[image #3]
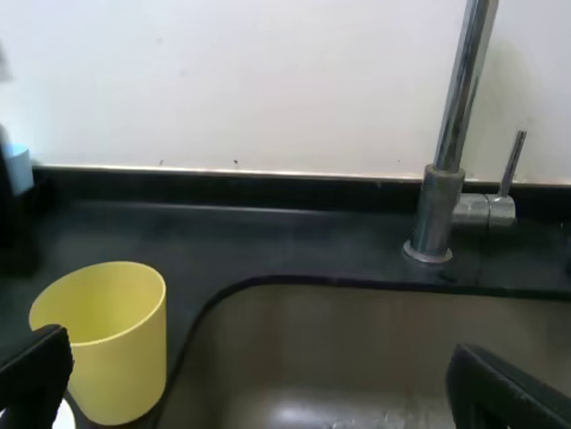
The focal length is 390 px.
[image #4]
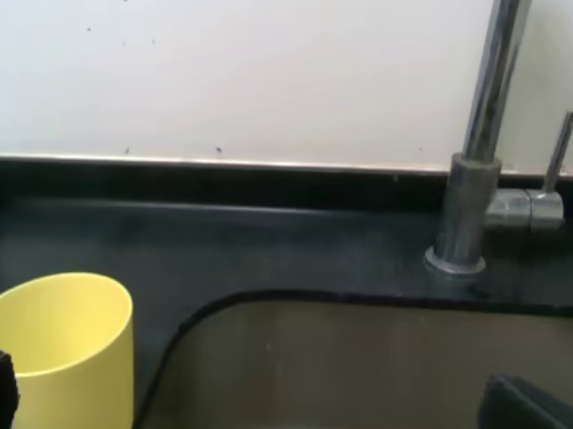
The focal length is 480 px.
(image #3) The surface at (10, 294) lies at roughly thirty-five centimetres from the camera.
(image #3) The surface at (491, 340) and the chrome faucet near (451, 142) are nineteen centimetres apart.
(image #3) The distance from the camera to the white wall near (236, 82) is forty-six centimetres.
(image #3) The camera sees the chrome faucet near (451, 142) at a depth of thirty-seven centimetres.
